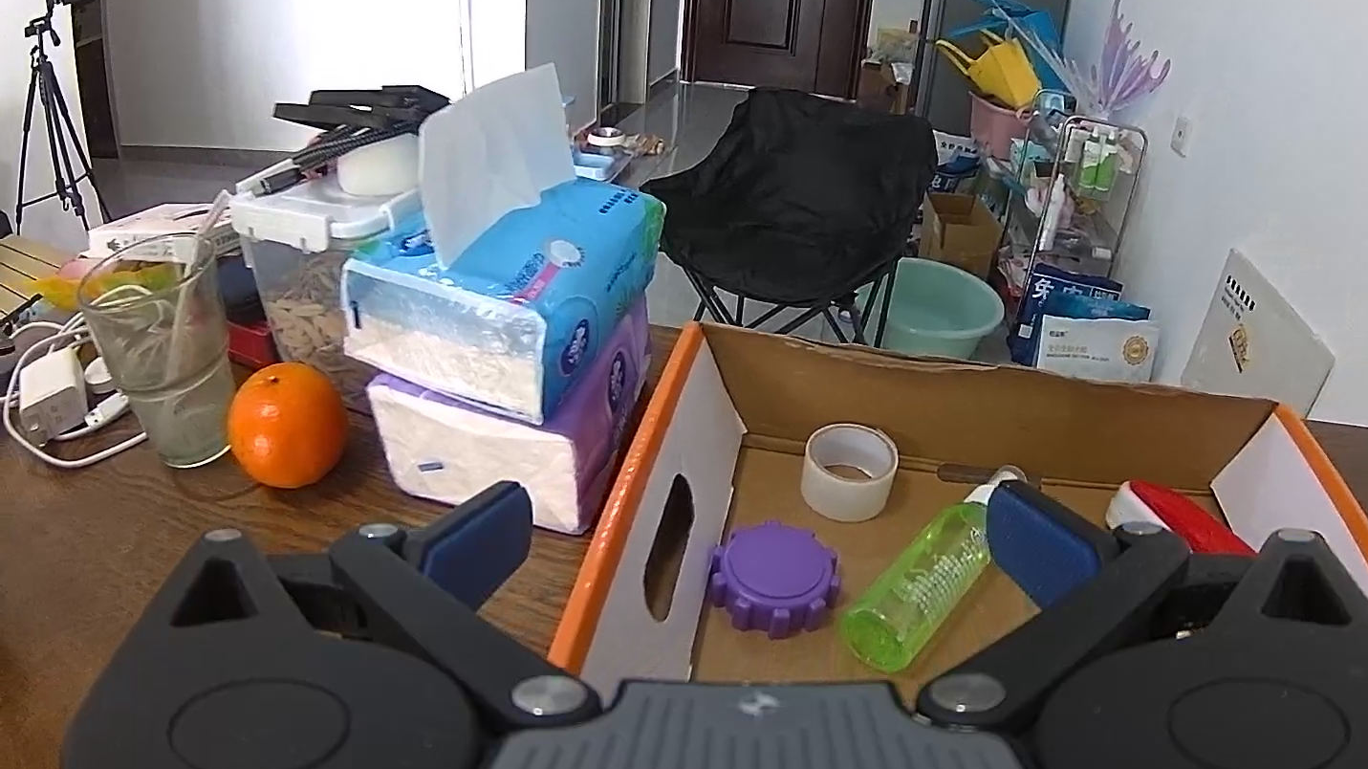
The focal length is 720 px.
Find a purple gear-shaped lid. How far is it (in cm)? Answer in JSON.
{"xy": [773, 575], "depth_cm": 27.3}
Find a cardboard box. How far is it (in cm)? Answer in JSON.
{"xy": [661, 438], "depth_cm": 26.8}
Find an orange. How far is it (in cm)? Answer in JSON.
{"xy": [285, 425], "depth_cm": 27.6}
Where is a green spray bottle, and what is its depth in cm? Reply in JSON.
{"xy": [924, 580], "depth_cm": 25.9}
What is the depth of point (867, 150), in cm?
152.2
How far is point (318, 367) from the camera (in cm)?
34.0
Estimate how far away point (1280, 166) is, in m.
1.067
